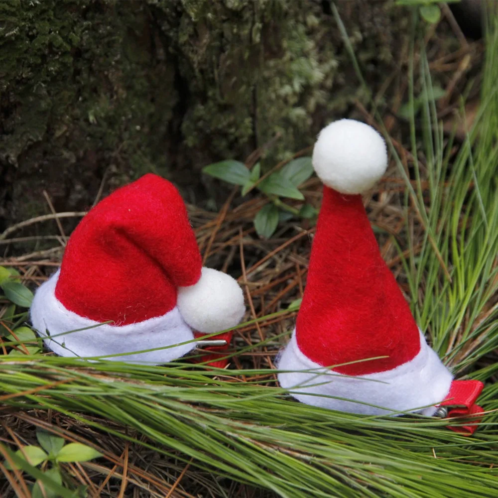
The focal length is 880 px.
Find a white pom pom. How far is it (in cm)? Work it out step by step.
Pixel: (349, 156)
Edge pixels: (319, 133), (379, 178)
Span in pixels = √((379 - 319)² + (178 - 133)²) = 75 px
Physical span ≈ 1.9 cm
Depth = focal length · physical span / span in pixels = 880 · 1.9 / 75 = 22.3 cm
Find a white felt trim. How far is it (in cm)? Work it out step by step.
Pixel: (362, 389)
Edge pixels: (278, 380), (448, 387)
Span in pixels = √((448 - 278)² + (387 - 380)²) = 170 px
Physical span ≈ 4.6 cm
Depth = focal length · physical span / span in pixels = 880 · 4.6 / 170 = 23.8 cm
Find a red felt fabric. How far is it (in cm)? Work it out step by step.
Pixel: (352, 296)
Edge pixels: (330, 188), (367, 372)
Span in pixels = √((367 - 330)² + (372 - 188)²) = 188 px
Physical span ≈ 5.0 cm
Depth = focal length · physical span / span in pixels = 880 · 5.0 / 188 = 23.4 cm
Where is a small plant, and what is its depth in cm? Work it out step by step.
Pixel: (269, 188)
Edge pixels: (207, 166), (315, 209)
Span in pixels = √((315 - 207)² + (209 - 166)²) = 116 px
Physical span ≈ 4.1 cm
Depth = focal length · physical span / span in pixels = 880 · 4.1 / 116 = 31.1 cm
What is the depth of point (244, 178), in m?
0.31
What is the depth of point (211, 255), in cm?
31.2
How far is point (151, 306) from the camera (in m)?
0.25
